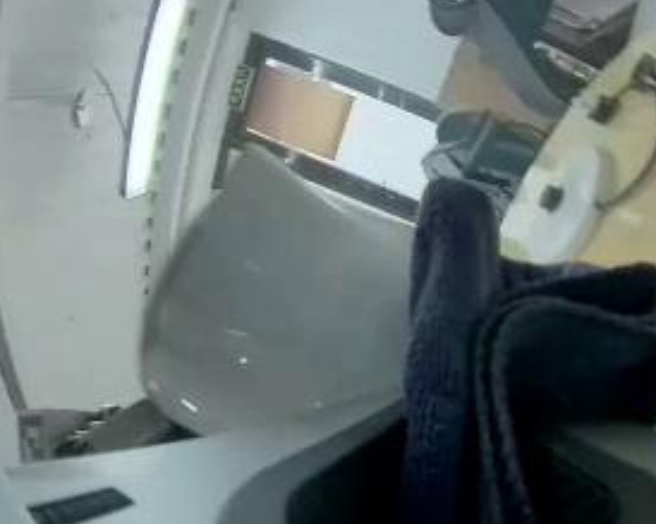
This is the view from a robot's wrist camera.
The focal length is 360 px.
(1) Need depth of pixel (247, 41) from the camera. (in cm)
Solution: 268.5
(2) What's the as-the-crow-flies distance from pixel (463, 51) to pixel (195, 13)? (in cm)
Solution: 200.3
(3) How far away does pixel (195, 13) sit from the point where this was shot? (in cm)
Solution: 241.3
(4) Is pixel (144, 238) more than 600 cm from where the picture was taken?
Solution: No
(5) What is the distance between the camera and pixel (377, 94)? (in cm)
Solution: 259.0
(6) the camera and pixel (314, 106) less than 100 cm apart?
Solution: No
